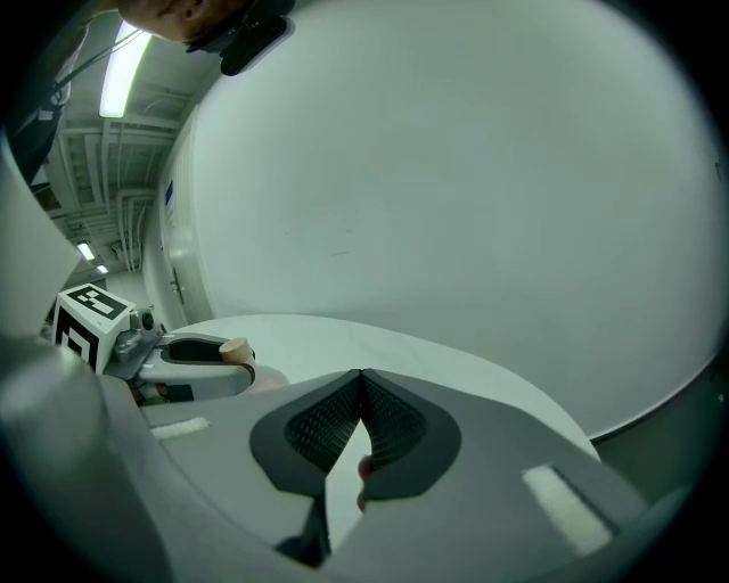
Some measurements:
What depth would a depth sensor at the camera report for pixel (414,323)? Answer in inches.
It's roughly 14.6 inches from the lens.
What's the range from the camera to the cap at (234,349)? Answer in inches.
5.0 inches from the camera.
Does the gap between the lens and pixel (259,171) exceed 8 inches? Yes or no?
Yes.
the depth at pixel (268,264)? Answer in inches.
Its depth is about 19.7 inches.
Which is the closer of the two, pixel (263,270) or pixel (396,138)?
The closer one is pixel (396,138).
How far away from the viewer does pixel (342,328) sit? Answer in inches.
Its depth is about 14.4 inches.
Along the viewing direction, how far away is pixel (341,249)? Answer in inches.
Roughly 15.5 inches from the viewpoint.
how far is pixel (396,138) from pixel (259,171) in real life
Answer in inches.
Estimated: 16.5 inches.
